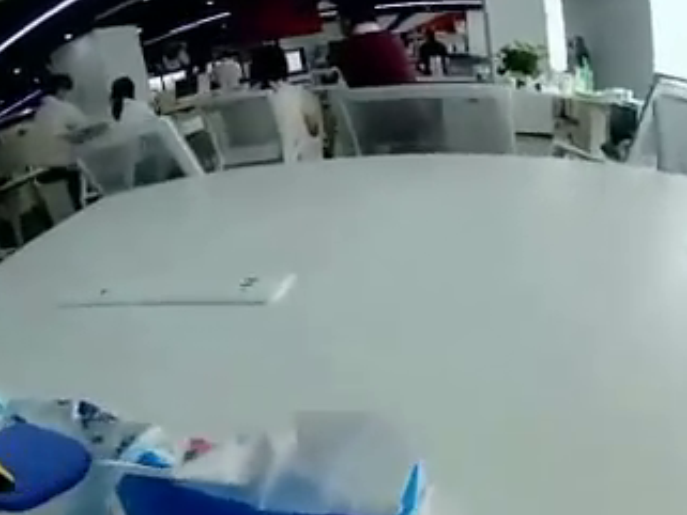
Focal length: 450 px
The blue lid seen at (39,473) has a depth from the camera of 22.9 centimeters.
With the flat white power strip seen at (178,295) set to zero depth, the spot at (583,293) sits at -8.0 centimeters.
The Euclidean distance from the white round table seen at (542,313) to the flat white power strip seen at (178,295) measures 36.9 centimeters.
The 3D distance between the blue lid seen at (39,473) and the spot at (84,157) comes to 123.3 centimeters.
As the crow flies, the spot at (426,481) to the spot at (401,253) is 30.8 centimeters.
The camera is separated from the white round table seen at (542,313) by 36.9 centimeters.
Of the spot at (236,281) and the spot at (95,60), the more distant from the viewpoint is the spot at (95,60).
